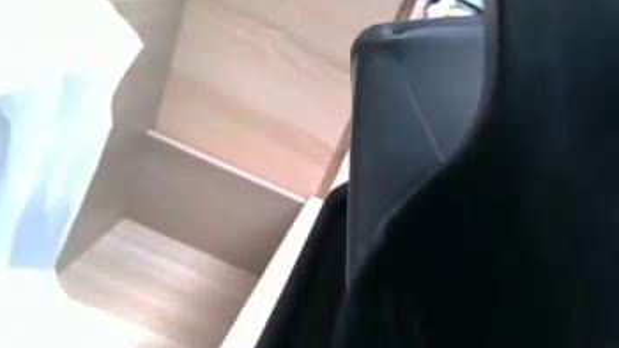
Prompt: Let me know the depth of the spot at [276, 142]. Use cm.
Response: 75.6 cm.

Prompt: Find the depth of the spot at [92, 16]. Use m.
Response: 0.434 m.

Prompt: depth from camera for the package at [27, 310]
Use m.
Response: 0.490 m.

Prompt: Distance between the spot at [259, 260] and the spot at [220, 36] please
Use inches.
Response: 11.4 in.

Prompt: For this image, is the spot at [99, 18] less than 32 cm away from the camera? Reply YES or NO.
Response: NO.

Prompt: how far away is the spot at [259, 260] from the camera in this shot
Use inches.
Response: 31.1 in.

